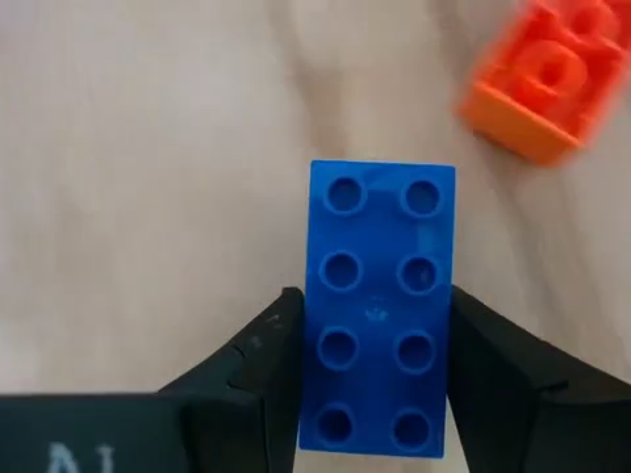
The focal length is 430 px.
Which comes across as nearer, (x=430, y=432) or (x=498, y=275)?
(x=430, y=432)

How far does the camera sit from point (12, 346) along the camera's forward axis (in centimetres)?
12.8

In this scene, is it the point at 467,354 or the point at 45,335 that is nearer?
the point at 467,354

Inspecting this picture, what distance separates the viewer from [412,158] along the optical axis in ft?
0.416

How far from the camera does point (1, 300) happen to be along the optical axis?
0.427 ft

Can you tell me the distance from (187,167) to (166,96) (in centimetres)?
2.5

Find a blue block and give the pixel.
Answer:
[380, 309]

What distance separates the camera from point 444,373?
87 millimetres

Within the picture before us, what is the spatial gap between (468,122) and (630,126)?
4.8 centimetres

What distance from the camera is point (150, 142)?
0.134 metres

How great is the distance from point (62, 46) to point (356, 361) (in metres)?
0.137

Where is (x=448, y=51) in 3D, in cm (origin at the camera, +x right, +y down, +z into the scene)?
(4.1, -5.7, 13.1)

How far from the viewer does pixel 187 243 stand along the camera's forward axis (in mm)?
128

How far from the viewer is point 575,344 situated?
0.116 meters

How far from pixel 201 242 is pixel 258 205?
0.066 ft

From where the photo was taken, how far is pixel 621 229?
0.391 feet

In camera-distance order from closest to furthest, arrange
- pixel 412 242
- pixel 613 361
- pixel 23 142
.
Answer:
1. pixel 412 242
2. pixel 613 361
3. pixel 23 142

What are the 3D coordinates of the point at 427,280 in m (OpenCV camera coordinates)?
(0.024, 0.009, 0.089)
